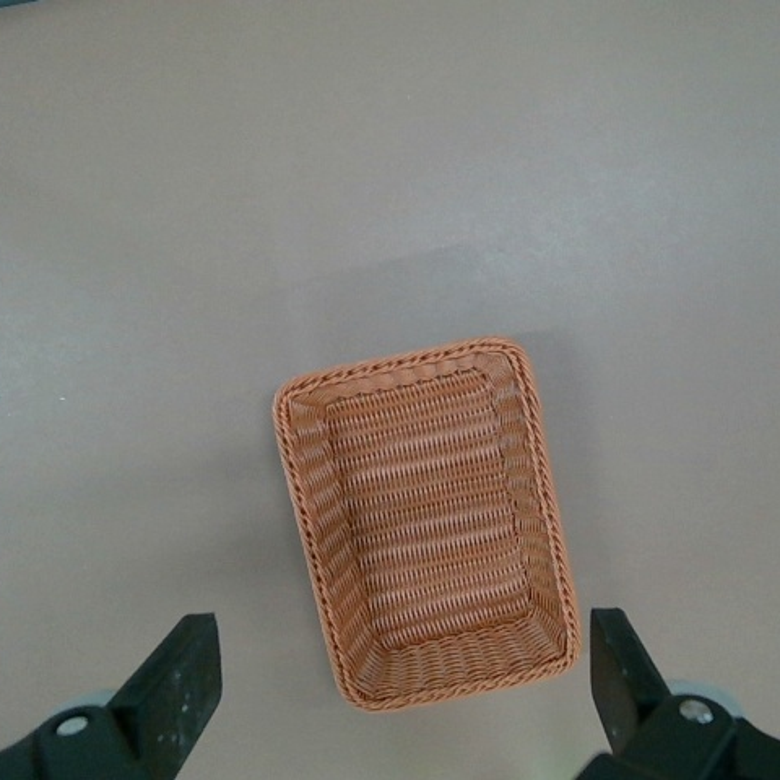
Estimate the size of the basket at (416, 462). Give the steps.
True size ≈ 34.0 cm
Opposite edges: (394, 355), (464, 694)
Apparent size = √((464 - 394)² + (694 - 355)²) = 346 px
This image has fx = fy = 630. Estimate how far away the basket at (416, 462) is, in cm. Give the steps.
Distance = focal length × true size / apparent size = 630 × 34.0 / 346 = 61.9 cm
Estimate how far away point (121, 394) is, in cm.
64.5
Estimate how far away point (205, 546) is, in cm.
66.2
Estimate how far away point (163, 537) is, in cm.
66.1
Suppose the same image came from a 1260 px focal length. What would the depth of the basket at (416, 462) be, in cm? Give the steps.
Distance = focal length × true size / apparent size = 1260 × 34.0 / 346 = 123.8 cm
